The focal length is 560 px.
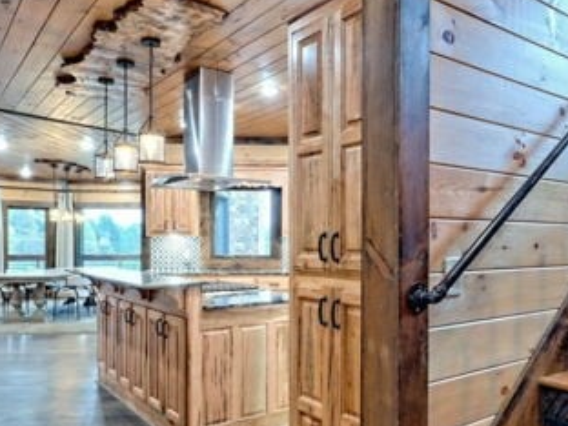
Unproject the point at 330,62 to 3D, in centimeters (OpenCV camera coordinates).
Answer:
(19, -59, 225)

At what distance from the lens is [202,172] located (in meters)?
4.84

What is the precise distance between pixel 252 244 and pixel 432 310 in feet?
18.5

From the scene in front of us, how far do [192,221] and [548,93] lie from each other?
17.8 feet

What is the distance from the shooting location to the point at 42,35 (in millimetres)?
3943

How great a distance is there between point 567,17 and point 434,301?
138 cm

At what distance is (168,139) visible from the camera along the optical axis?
7247 millimetres

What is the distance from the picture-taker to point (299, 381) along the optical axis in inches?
92.7

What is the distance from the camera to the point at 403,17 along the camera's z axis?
5.18ft

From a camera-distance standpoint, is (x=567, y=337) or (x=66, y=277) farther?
(x=66, y=277)

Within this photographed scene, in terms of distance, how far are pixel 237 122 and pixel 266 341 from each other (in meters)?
3.46

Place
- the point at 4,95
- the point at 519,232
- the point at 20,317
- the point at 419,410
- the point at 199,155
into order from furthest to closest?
the point at 20,317 > the point at 4,95 > the point at 199,155 > the point at 519,232 > the point at 419,410

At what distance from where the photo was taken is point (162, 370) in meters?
3.78

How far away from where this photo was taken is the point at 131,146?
4348 mm

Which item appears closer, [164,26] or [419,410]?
[419,410]

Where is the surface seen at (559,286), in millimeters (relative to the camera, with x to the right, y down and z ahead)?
(1061, 284, 2040)

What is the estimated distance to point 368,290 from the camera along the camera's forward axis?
1.62 meters

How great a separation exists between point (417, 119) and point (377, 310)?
1.84 feet

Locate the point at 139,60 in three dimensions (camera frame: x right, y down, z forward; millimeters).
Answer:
(-1033, -1094, 4267)

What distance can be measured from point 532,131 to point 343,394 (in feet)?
3.94

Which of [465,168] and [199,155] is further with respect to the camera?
[199,155]

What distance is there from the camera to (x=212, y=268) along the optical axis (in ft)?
23.1

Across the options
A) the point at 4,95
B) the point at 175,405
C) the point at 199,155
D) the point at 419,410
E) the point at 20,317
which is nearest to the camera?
the point at 419,410
